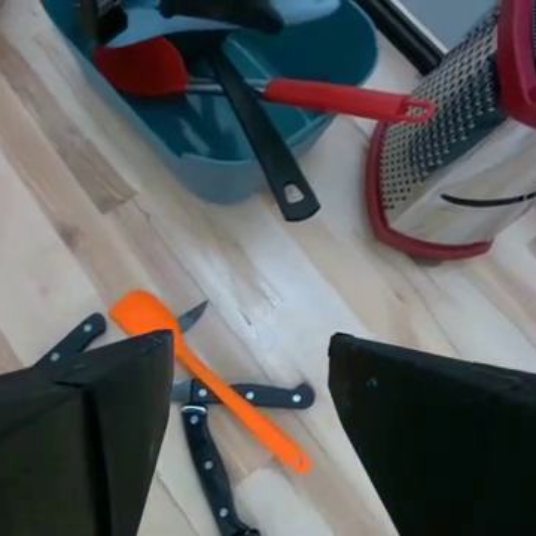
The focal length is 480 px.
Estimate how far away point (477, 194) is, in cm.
34.8
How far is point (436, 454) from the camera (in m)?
0.072
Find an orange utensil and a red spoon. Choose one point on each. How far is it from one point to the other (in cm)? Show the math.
Orange utensil: at (140, 313), depth ≈ 42.5 cm
Red spoon: at (143, 67), depth ≈ 45.4 cm
Gap in the image plane ≈ 22.9 cm
Depth gap = 45.4 - 42.5 = 2.9 cm
Distance = √(gap in the image plane² + depth gap²) = √(22.9² + 2.9²) = 23.1 cm
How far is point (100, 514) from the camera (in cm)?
6.6
